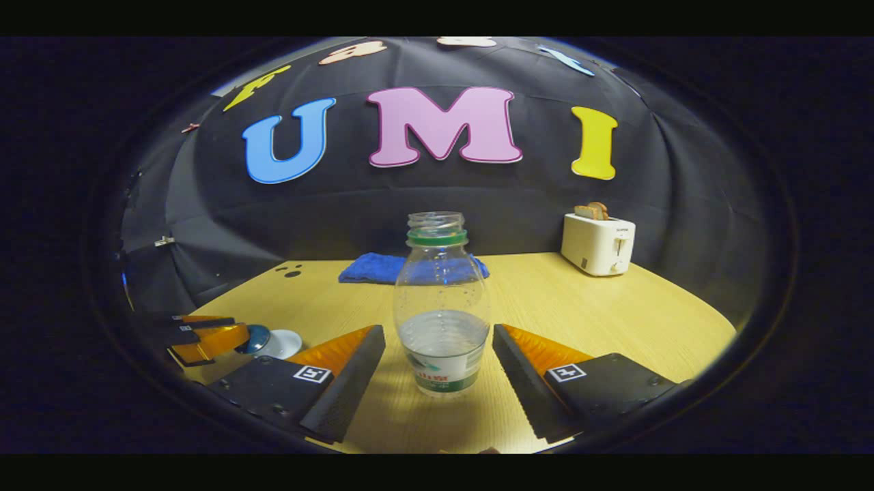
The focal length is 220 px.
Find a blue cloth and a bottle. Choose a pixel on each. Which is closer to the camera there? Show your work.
Blue cloth: at (374, 268), depth ≈ 55.0 cm
Bottle: at (441, 299), depth ≈ 12.9 cm
Compare the depths: 12.9 < 55.0
Closer: bottle
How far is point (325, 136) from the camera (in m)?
0.45
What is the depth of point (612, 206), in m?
0.55
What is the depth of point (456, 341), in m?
0.14
